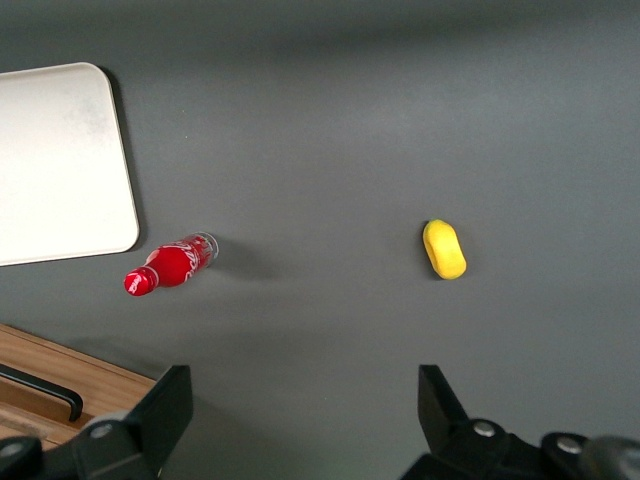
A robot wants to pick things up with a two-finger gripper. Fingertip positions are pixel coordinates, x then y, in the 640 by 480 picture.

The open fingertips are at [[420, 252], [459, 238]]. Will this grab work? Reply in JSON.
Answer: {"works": true}

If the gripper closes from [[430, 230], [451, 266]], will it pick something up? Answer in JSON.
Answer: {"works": false, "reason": "too_narrow"}

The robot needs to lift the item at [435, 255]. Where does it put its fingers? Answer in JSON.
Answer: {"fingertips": [[420, 256], [461, 241]]}

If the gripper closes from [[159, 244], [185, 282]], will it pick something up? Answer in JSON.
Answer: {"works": false, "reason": "misses"}

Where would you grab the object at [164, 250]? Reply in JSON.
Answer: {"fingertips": [[143, 253], [167, 292]]}

